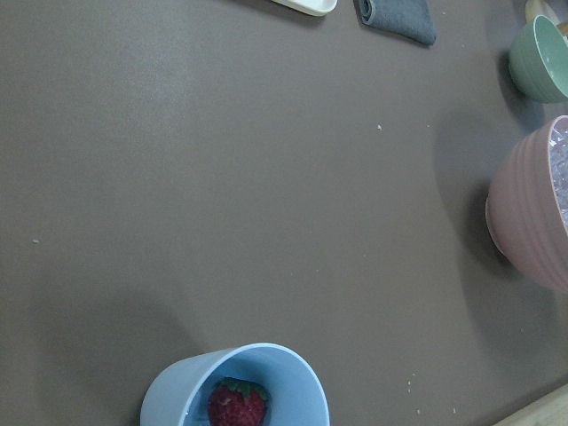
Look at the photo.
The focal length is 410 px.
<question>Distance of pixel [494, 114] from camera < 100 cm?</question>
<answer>yes</answer>
